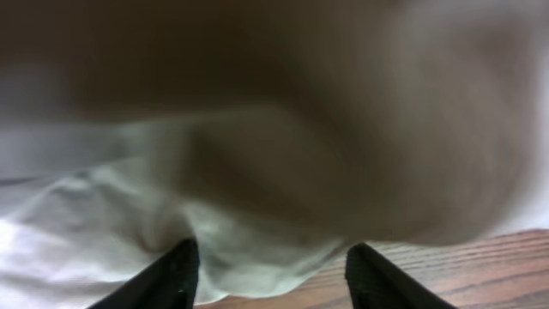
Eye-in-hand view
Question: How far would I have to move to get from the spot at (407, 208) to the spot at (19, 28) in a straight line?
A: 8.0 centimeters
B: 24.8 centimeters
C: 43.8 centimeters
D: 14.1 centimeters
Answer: D

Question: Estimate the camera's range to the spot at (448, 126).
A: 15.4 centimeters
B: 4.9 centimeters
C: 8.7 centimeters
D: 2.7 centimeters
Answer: C

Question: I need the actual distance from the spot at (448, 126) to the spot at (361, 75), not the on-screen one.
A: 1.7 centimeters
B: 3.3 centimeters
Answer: B

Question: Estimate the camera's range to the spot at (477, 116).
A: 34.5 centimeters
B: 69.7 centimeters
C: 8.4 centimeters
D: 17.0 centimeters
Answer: C

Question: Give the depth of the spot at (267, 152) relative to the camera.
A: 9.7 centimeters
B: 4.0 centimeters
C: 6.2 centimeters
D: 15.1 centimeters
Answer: A

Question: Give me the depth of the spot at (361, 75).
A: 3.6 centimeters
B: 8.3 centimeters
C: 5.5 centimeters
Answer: B

